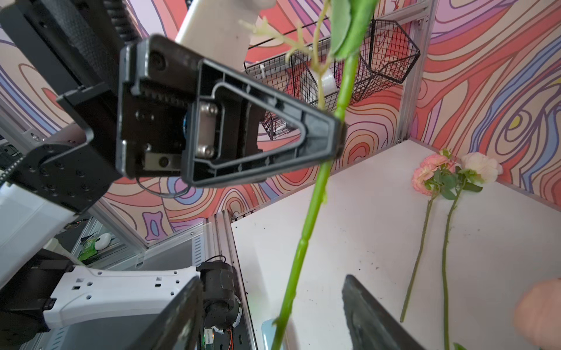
- Where along the depth axis is the spot at (203,197), counting from the camera? Roughly is fine.
- ~64 centimetres
- Where along the depth axis is the spot at (233,229), counting from the camera? Roughly is fine.
- ~62 centimetres
- Where along the depth axis is the spot at (48,283), counting from the camera? Roughly is fine.
- ~25 centimetres
- Where along the depth axis is the spot at (263,309), counting from the camera? Roughly is fine.
- ~43 centimetres
- Where along the depth axis is the spot at (211,203), counting from the camera? Roughly is fine.
- ~66 centimetres
- Where along the depth axis is the spot at (360,151), counting from the camera? Roughly is fine.
- ~77 centimetres
